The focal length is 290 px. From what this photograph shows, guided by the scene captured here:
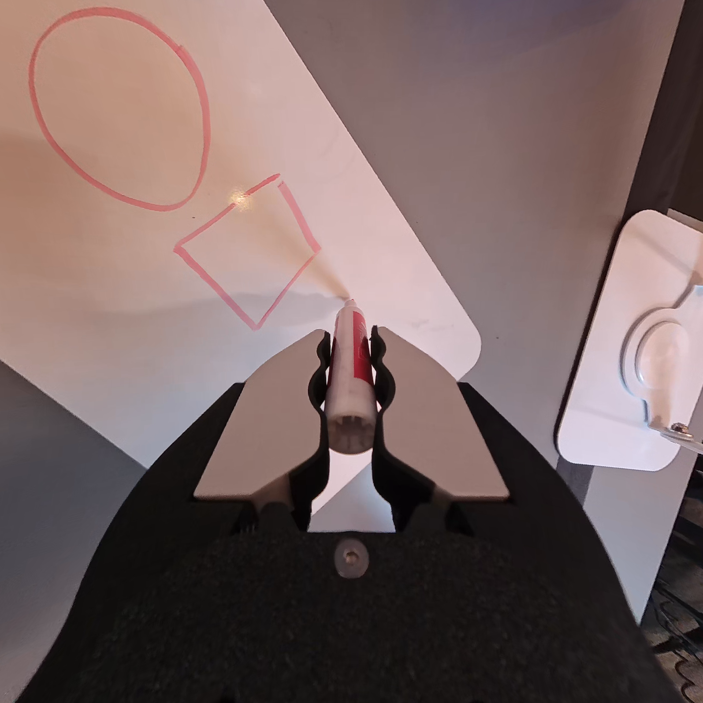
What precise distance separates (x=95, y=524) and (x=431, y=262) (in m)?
0.274

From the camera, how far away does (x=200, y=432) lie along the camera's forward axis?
3.05 inches

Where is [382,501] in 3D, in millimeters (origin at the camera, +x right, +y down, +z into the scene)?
(24, 118, 233)

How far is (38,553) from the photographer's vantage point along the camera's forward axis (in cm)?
17.6

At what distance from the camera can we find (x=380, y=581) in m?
0.047

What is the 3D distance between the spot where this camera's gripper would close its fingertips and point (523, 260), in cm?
16.9

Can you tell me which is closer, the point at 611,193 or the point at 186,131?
the point at 186,131

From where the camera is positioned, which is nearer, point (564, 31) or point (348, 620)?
point (348, 620)

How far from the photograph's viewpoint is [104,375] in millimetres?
169

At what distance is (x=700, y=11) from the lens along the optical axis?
0.230m

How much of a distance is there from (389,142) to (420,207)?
0.044 metres

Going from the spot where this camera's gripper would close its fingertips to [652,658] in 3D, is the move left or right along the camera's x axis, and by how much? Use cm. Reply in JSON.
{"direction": "right", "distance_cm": 4.4}

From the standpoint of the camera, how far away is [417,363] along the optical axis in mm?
104

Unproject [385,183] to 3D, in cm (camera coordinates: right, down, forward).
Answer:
(2.2, -10.9, 19.2)

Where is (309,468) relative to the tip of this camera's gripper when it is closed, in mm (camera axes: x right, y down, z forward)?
(-9, 36, -75)

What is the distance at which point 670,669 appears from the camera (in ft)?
5.037

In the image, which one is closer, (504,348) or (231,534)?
(231,534)

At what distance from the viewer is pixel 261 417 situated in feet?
0.268

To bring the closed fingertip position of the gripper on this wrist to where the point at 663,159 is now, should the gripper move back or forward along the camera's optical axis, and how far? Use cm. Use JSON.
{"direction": "forward", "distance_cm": 10.0}

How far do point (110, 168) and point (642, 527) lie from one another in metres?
0.552

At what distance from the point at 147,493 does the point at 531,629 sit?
73 millimetres

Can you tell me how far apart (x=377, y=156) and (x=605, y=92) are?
0.190m

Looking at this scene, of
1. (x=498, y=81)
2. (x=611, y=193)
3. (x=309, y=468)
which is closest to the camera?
(x=309, y=468)

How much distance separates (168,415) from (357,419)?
150 mm

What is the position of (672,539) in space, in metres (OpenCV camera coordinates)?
(1.135, 0.664, 1.044)

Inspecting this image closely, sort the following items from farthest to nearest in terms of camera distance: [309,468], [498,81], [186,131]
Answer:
[498,81], [186,131], [309,468]

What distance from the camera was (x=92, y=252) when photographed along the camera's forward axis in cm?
15.8
